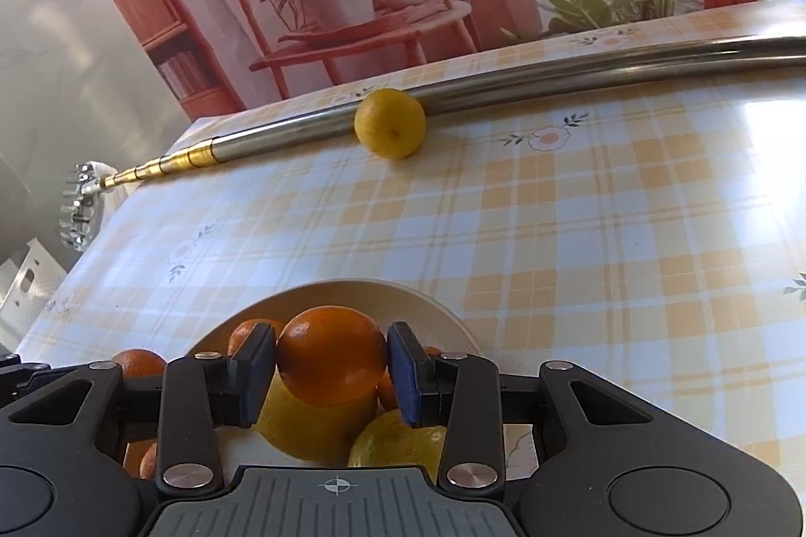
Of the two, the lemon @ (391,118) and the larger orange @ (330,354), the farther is the lemon.
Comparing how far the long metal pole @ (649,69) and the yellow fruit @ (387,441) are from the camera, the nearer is the yellow fruit.
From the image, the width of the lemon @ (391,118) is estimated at 0.055 m.
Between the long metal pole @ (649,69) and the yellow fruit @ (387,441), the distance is 0.320 m.
